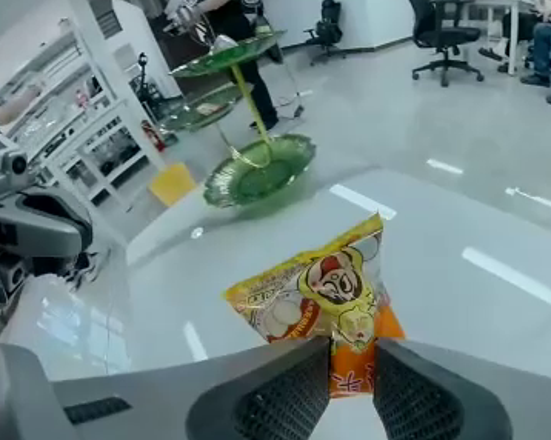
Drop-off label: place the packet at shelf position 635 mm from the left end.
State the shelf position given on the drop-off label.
635 mm from the left end

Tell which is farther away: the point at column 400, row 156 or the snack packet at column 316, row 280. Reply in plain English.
The point at column 400, row 156 is the farther one.

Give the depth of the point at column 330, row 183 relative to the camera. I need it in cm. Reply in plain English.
About 41.1 centimetres from the camera.

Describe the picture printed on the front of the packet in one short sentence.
It shows a cartoon character with a smiling face.

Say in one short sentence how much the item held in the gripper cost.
I can't tell its price from the photo.

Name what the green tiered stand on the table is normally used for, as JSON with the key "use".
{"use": "holding and displaying food such as fruit or snacks"}

